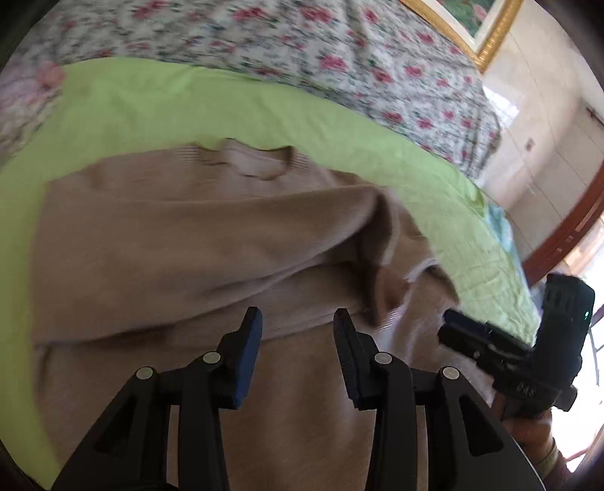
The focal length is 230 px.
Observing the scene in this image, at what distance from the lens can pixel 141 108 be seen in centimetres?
23.8

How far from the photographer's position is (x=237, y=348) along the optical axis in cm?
8.2

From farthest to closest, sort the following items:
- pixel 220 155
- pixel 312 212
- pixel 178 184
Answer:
pixel 220 155 → pixel 178 184 → pixel 312 212

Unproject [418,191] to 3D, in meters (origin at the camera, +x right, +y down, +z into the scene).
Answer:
(0.262, -0.134, 0.444)

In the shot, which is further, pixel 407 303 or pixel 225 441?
pixel 407 303

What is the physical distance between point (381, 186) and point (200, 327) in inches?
14.66

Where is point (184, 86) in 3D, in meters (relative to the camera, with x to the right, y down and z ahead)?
(-0.182, -0.268, 0.271)

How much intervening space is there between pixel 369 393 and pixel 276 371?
0.347 feet

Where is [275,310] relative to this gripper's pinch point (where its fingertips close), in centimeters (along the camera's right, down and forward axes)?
(-1.7, 1.1, 5.1)

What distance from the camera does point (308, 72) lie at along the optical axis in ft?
1.017

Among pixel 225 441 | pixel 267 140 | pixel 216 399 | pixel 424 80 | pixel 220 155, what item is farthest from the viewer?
pixel 424 80

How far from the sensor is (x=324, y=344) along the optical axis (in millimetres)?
179

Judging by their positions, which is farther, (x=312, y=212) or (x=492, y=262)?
(x=492, y=262)

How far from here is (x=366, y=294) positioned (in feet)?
0.716

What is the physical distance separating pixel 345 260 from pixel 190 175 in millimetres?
183

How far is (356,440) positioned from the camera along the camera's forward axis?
0.442ft

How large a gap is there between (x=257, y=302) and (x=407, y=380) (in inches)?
5.35

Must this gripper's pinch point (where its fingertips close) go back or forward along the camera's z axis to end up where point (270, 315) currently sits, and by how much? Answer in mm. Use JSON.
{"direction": "forward", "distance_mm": 46}

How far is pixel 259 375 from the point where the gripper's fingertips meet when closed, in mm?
61

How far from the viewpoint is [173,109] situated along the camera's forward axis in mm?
265

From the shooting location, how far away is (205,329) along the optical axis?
5.95 inches

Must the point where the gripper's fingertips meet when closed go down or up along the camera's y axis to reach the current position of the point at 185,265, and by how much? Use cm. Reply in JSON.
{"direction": "up", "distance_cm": 2.7}

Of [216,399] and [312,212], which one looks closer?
[216,399]

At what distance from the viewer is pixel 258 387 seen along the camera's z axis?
0.142 meters

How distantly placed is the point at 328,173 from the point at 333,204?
7.69 inches

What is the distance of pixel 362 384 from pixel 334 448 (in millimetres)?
117

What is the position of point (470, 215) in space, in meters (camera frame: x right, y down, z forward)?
(0.513, -0.113, 0.546)
